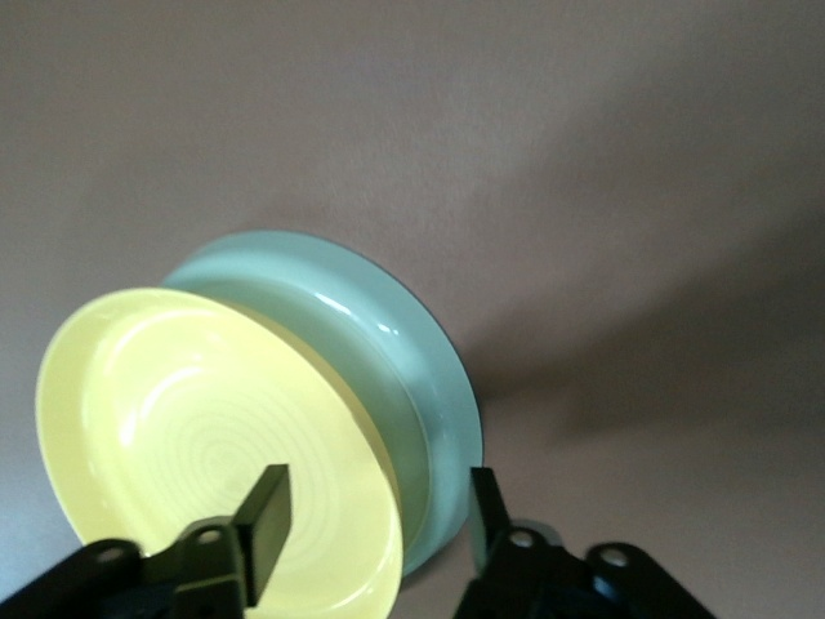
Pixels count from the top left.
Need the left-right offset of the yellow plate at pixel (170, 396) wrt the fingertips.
Approximately 10 centimetres left.
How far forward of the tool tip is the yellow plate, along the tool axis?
About 7 centimetres along the axis.
